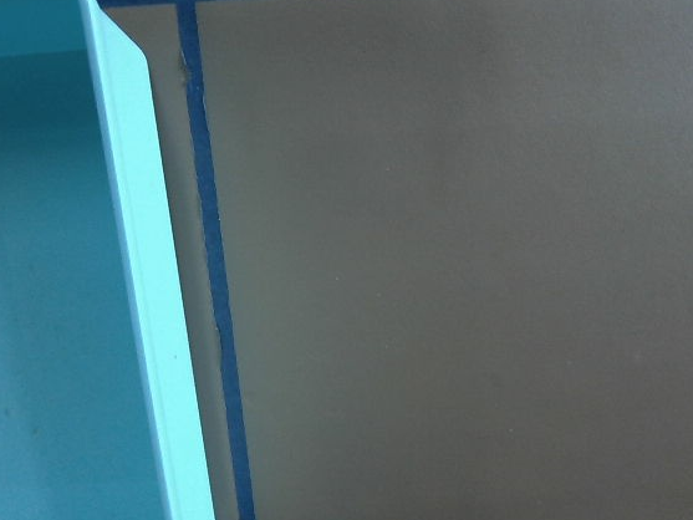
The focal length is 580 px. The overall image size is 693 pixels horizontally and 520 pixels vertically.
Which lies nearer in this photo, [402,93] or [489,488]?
[402,93]

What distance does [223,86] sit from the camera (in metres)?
0.309

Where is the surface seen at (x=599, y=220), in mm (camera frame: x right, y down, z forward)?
(147, -23, 335)

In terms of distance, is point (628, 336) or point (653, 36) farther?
point (628, 336)

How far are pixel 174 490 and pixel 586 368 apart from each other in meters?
0.246

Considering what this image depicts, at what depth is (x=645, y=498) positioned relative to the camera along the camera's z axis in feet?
1.225

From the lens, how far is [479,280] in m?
0.339

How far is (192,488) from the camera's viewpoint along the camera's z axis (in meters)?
0.293

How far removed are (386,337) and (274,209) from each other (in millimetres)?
100

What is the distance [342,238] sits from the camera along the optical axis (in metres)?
0.329

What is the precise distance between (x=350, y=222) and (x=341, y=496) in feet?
0.567

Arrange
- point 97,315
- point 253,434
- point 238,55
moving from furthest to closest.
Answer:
point 253,434
point 97,315
point 238,55

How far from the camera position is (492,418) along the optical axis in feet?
1.170

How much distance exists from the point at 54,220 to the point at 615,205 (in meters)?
0.317

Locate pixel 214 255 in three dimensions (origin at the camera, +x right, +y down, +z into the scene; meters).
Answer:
(-0.075, -0.003, 0.327)

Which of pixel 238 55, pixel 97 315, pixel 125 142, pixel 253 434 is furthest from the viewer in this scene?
pixel 253 434

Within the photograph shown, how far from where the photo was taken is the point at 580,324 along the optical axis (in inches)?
13.69

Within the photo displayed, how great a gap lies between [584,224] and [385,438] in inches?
6.89

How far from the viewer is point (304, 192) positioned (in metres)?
0.323

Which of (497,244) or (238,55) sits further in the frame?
(497,244)

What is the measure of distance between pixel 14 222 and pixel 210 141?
116mm

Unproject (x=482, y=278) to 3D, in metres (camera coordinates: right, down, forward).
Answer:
(0.080, 0.011, 0.338)

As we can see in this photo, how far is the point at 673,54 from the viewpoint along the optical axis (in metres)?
0.319
